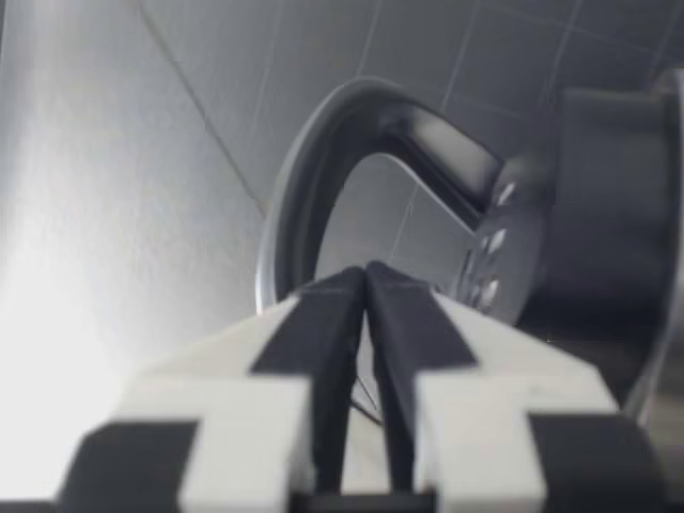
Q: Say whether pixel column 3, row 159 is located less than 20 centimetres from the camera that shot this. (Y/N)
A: N
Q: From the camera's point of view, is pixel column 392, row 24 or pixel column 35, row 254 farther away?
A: pixel column 35, row 254
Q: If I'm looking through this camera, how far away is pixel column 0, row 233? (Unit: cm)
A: 40.3
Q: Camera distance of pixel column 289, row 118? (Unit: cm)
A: 37.2
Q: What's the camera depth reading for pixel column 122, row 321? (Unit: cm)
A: 42.1
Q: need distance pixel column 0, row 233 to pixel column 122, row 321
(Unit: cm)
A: 8.7
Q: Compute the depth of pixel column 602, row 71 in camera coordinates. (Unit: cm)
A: 34.6
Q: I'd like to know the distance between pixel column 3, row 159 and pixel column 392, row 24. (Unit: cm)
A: 23.1
